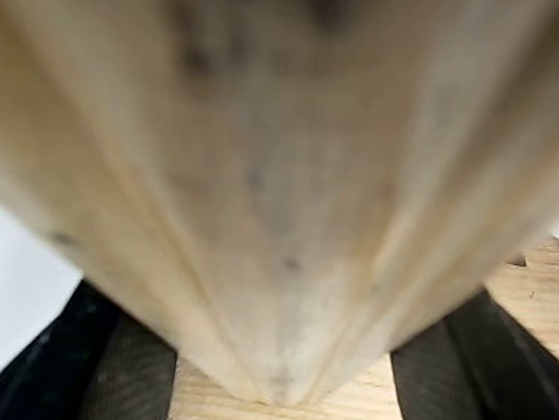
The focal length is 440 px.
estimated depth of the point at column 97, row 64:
3.9 centimetres
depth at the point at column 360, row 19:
3.5 centimetres
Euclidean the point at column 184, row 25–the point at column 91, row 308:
4.9 centimetres
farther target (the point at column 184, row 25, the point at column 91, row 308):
the point at column 91, row 308
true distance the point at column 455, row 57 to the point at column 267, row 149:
1.8 centimetres
